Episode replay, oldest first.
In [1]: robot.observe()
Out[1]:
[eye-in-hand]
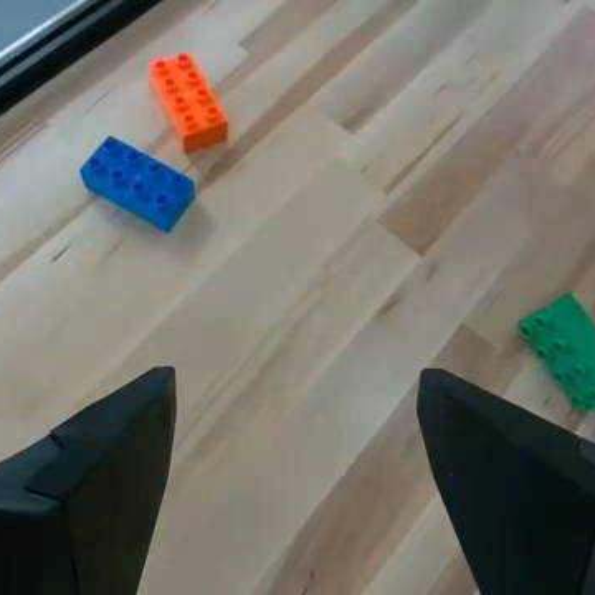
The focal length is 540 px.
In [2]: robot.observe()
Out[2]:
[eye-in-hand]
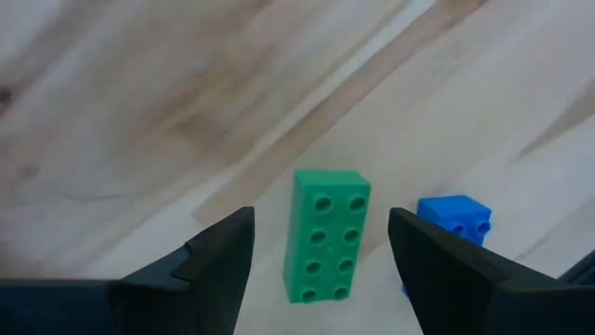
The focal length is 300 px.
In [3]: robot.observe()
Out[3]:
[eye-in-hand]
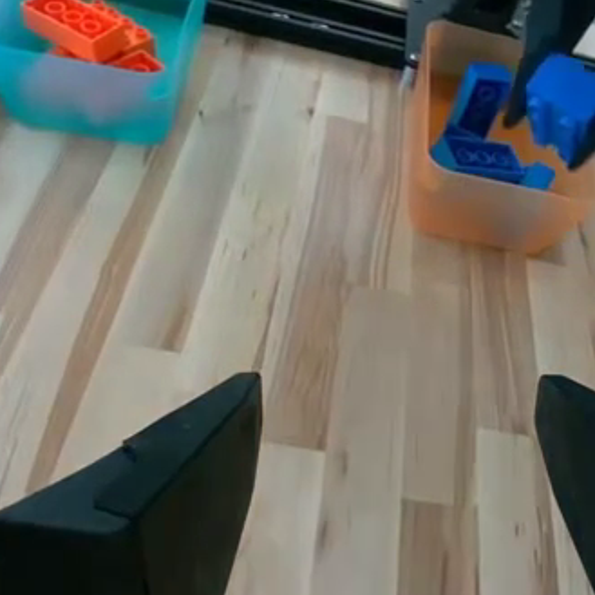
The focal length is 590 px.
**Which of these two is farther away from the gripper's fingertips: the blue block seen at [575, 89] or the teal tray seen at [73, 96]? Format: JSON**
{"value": "teal tray"}

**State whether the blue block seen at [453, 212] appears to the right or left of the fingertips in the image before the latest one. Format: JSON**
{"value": "right"}

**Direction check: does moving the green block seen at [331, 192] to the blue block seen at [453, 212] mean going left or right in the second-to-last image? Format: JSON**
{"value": "right"}

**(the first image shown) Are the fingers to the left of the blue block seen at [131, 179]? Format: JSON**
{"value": false}

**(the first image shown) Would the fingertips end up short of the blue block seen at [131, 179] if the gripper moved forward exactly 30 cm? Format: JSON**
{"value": false}

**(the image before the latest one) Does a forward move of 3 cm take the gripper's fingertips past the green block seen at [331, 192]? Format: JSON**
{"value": true}

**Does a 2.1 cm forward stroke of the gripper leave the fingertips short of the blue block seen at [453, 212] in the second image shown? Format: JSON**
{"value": true}

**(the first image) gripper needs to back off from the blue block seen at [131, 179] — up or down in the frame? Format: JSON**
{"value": "down"}

